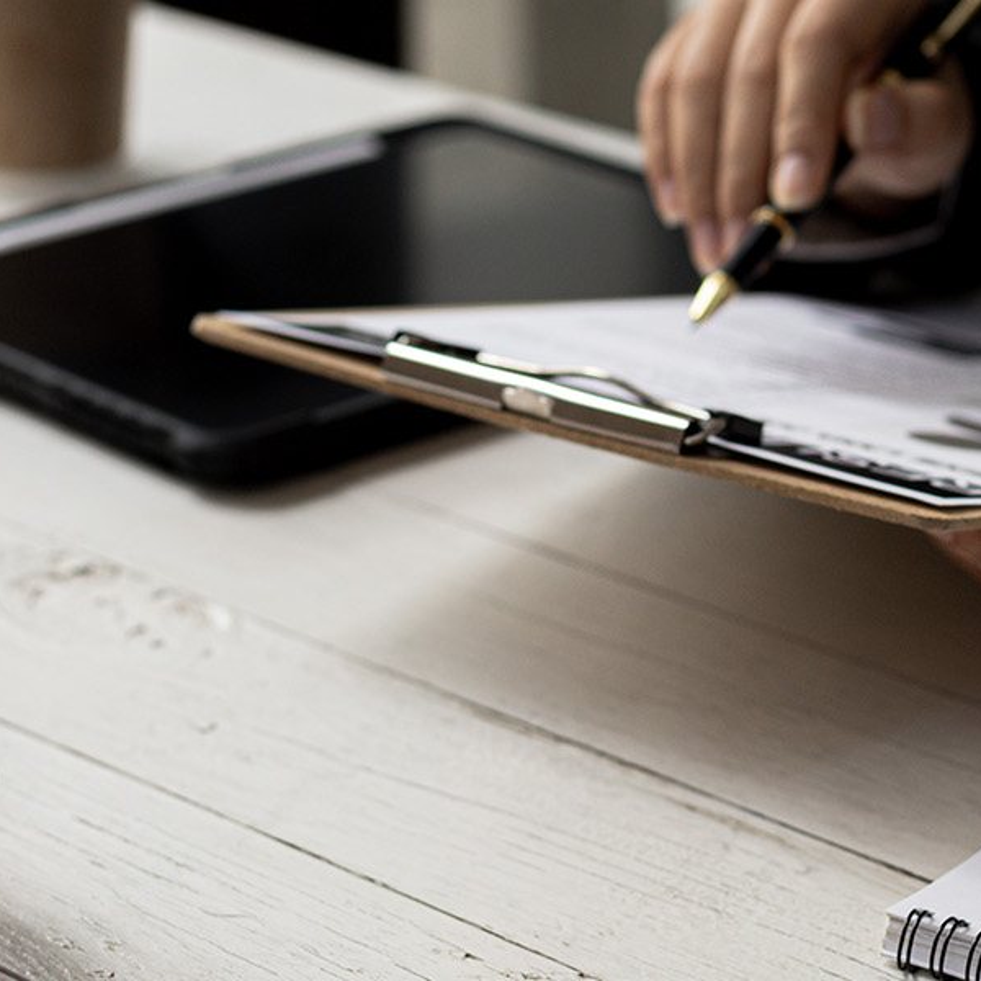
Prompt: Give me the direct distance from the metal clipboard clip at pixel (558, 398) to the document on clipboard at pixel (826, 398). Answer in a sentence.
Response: My estimate is 9.2 cm.

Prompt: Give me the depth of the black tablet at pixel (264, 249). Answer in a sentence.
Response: Its depth is about 88.7 cm.

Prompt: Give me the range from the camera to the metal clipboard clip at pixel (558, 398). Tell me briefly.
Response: Roughly 64.8 cm.

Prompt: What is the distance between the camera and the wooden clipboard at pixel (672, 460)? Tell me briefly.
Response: Depth: 63.3 cm.

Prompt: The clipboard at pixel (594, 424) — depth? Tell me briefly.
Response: Depth: 64.6 cm.

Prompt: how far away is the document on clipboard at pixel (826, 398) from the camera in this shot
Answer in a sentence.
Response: I'd estimate 71.6 cm.

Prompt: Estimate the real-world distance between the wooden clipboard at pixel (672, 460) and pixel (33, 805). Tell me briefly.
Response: Around 14.7 cm.

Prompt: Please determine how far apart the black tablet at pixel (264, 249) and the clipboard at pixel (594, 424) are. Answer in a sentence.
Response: It comes to 26.2 cm.

